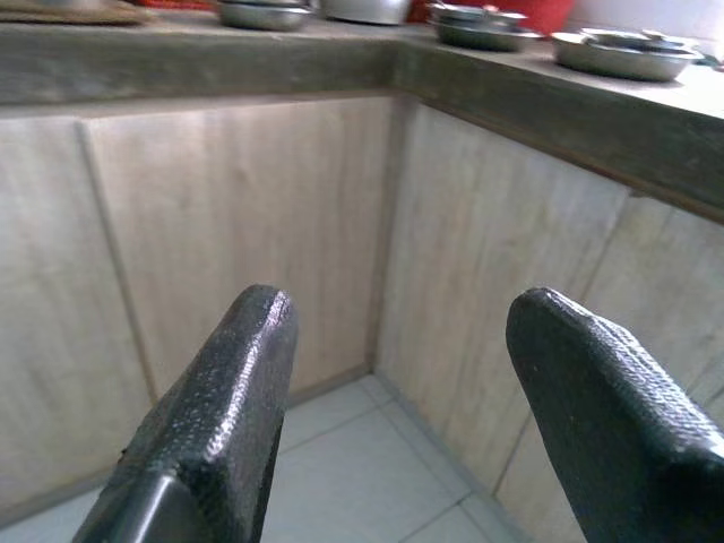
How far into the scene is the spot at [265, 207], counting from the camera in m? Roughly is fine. Roughly 0.78 metres.
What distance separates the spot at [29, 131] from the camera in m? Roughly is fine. Roughly 0.55 metres.
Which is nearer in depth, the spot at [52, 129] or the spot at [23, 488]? The spot at [52, 129].
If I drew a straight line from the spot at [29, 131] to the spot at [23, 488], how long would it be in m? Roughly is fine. Roughly 0.67 metres.
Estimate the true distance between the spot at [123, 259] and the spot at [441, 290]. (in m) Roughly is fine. Roughly 0.55 metres.
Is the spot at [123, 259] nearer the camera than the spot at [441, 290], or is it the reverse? The spot at [123, 259].
